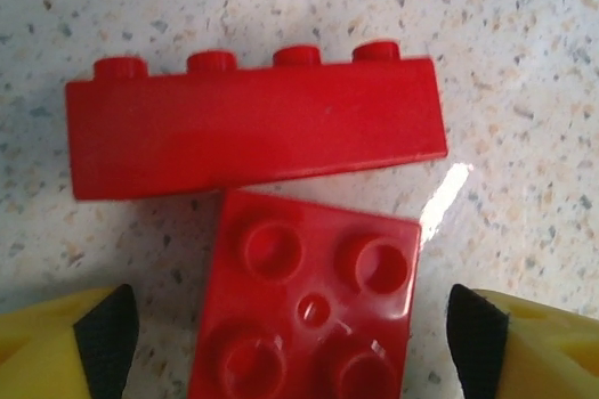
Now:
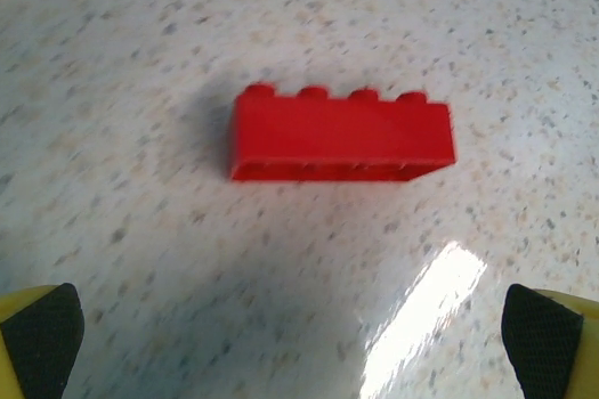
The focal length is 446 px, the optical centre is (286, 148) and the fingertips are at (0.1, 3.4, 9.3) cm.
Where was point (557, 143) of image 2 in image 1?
[595, 85]
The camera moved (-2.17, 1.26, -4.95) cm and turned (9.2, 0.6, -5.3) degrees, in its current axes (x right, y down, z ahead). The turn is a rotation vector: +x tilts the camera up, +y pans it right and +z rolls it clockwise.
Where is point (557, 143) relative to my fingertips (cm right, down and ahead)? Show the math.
In image 1: (595, 85)
Lens distortion: small
Corrected for the turn = (595, 85) rotated by (-9.2, -0.6, 5.3) degrees = (588, 185)
Parallax in y = 185 - 143 = 42 px
Pixels from centre = 185 - 148 = 37 px
Depth = (focal length * move down - pixels from centre * move ahead) / parallax = (446 * 1.26 - 37 * (-4.95)) / 42 = (561.96 - (-183.15)) / 42 = 745.11 / 42 = 17.7 cm
Right of the camera = (x - centre x) * depth / focal length = (557 - 286) * 17.7 / 446 = 10.8 cm
Down from the camera = (y - centre y) * depth / focal length = (143 - 148) * 17.7 / 446 = -0.2 cm
Offset = (right, down, depth) - fingertips = (10.8, -0.2, 17.7) - (0.1, 3.4, 9.3) = (10.7, -3.6, 8.4) cm
Is that point where the fingertips would close? no
